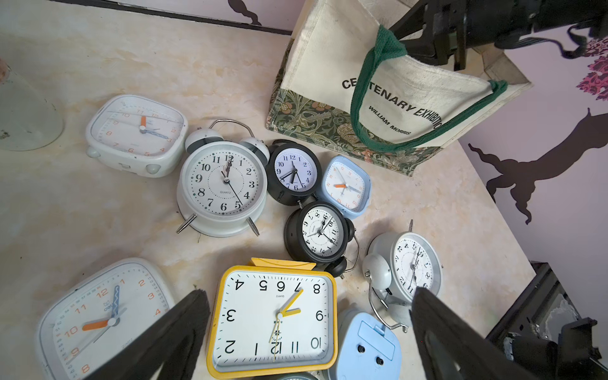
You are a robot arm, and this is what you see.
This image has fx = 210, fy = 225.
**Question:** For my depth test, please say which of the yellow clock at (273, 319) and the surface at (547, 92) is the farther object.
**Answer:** the surface at (547, 92)

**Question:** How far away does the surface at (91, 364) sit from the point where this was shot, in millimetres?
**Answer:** around 196 mm

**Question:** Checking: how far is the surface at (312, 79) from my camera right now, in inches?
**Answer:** around 11.4 in

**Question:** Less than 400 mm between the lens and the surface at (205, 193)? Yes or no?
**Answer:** yes

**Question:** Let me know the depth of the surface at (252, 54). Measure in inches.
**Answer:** around 17.3 in

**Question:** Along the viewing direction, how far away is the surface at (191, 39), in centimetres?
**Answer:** around 39.3 cm

